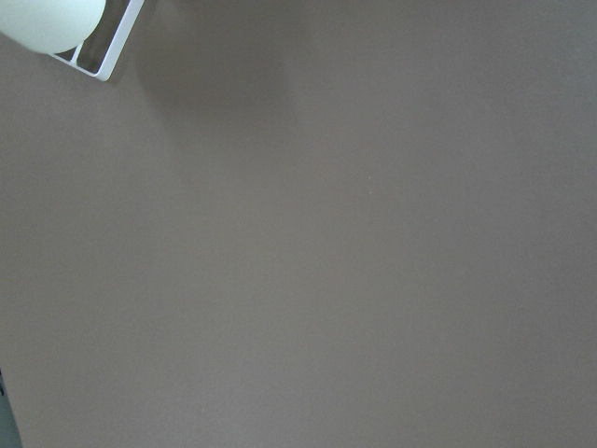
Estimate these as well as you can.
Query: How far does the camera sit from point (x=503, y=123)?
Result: 334 mm
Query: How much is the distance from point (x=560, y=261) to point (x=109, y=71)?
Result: 389 mm
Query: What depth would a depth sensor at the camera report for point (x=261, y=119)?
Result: 350 mm
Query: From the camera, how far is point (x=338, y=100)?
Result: 345 mm
